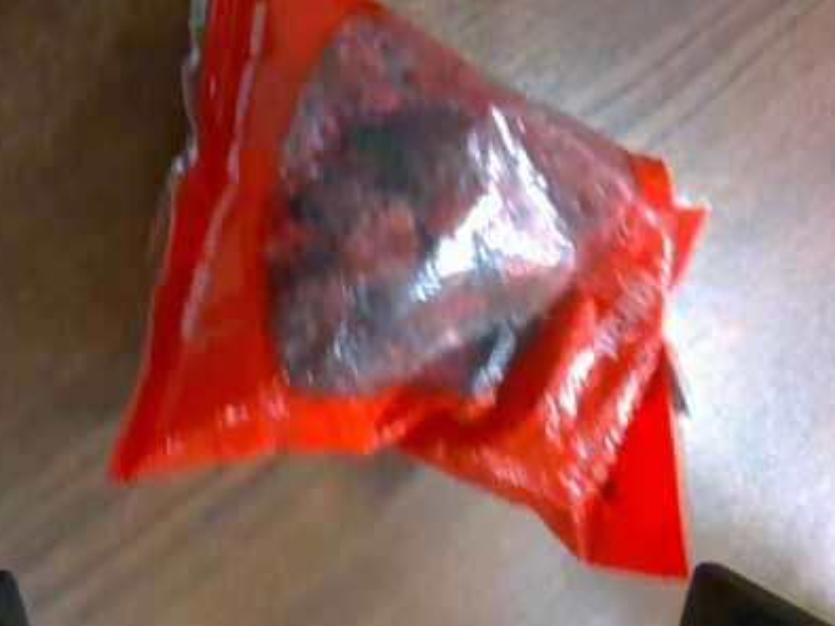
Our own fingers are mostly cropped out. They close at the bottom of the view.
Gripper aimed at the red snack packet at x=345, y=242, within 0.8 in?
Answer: nope
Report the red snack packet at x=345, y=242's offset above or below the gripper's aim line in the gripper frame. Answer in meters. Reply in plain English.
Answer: The TCP, moving up or down in the gripper's frame to center on the red snack packet at x=345, y=242, needs to go 0.04 m up.
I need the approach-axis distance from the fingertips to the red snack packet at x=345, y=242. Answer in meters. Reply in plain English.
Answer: In the gripper's forward direction, the gap from the tips to the red snack packet at x=345, y=242 measures 0.04 m.
